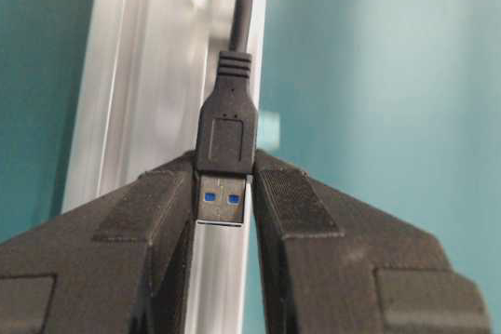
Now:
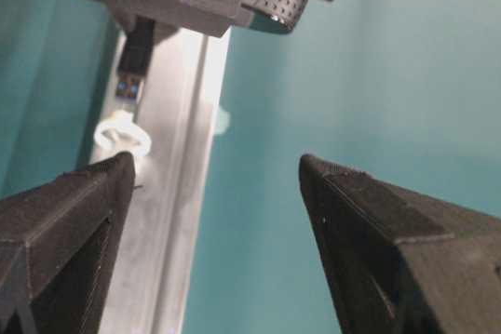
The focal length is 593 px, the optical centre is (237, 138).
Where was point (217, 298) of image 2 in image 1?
out of view
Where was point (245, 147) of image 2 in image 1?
out of view
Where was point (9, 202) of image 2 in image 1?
on the gripper
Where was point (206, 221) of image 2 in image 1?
out of view
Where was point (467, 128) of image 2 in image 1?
out of view
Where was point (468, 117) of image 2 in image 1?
out of view
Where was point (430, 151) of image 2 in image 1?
out of view
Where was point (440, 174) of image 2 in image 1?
out of view
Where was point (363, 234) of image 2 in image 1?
on the gripper
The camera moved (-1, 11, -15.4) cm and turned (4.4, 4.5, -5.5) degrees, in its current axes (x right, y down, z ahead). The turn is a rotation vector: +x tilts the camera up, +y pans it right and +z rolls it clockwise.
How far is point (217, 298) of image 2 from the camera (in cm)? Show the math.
In image 1: out of view, so can't triangulate
Depth by eye ≈ 31.4 cm
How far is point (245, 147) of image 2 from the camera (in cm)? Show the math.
In image 1: out of view, so can't triangulate
Depth by eye ≈ 34.5 cm
